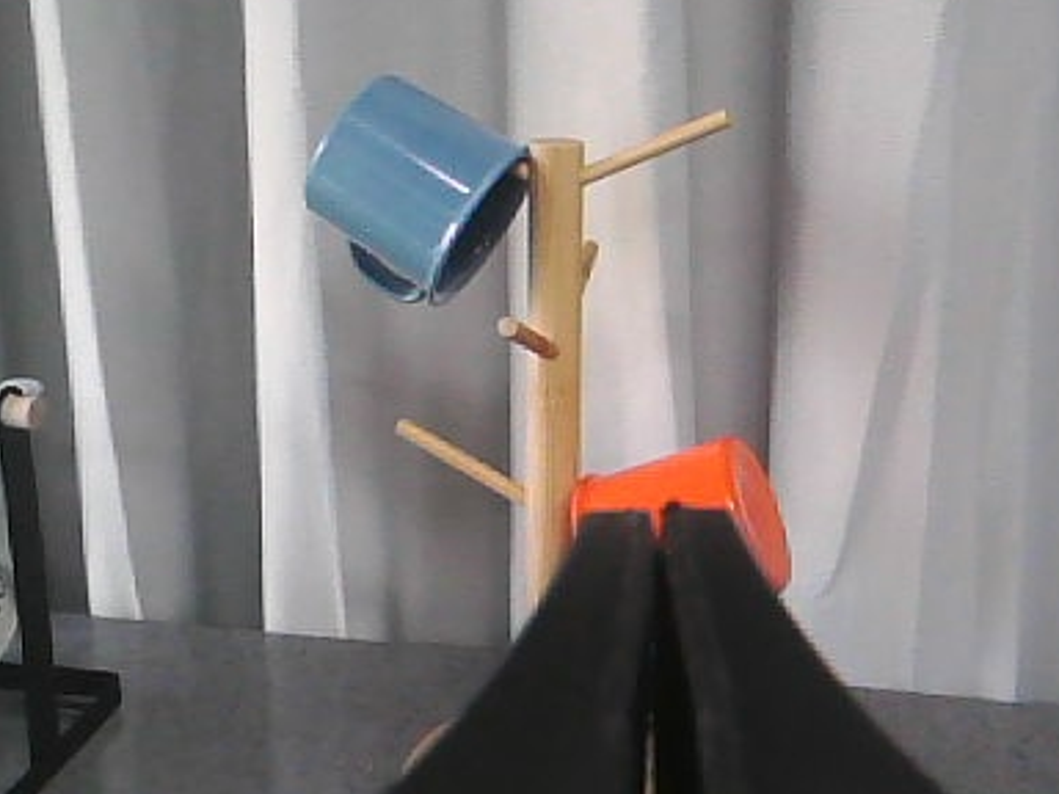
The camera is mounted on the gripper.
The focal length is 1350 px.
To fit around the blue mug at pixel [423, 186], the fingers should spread 79 millimeters.
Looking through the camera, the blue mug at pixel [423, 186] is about 537 millimeters away.
